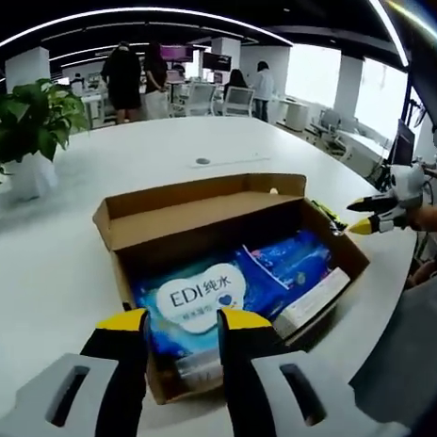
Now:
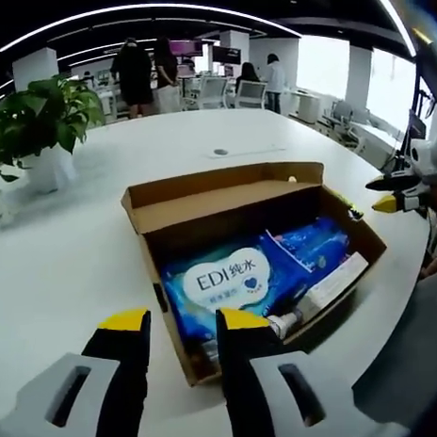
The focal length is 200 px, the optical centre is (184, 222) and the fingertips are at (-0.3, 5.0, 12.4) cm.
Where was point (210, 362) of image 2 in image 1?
[181, 379]
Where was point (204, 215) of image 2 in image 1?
[181, 230]
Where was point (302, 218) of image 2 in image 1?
[283, 231]
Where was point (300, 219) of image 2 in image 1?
[281, 233]
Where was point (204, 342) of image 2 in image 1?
[177, 359]
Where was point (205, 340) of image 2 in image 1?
[178, 357]
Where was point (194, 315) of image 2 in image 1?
[167, 332]
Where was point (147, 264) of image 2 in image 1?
[118, 281]
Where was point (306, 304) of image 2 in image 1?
[282, 323]
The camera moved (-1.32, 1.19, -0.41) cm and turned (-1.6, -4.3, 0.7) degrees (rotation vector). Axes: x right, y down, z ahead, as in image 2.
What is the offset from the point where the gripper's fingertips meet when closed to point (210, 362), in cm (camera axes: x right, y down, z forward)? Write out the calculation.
In image 1: (181, 379)
Lens distortion: too large to triangulate
Depth ≈ 14.6 cm
Right of the camera ≈ 2.3 cm
Down from the camera ≈ 12.5 cm
Offset = (right, down, depth) − fingertips = (2.3, 12.5, 14.6) − (-0.3, 5.0, 12.4) = (2.6, 7.5, 2.2) cm
Between the fingers? no
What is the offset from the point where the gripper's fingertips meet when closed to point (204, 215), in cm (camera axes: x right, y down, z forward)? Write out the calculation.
In image 1: (181, 230)
Lens distortion: small
Corrected for the turn = (181, 230) rotated by (1.6, 4.3, -0.7) degrees = (196, 224)
Parallax in y = 224 − 215 = 9 px, too small to triangulate
Depth ≈ 22.3 cm
Right of the camera = (x − centre x) × depth ÷ focal length = (204 − 184) × 22.3 ÷ 200 = 2.2 cm
Down from the camera = (y − centre y) × depth ÷ focal length = (215 − 222) × 22.3 ÷ 200 = -0.8 cm
Offset = (right, down, depth) − fingertips = (2.2, -0.8, 22.3) − (-0.3, 5.0, 12.4) = (2.5, -5.8, 9.9) cm
Between the fingers? no
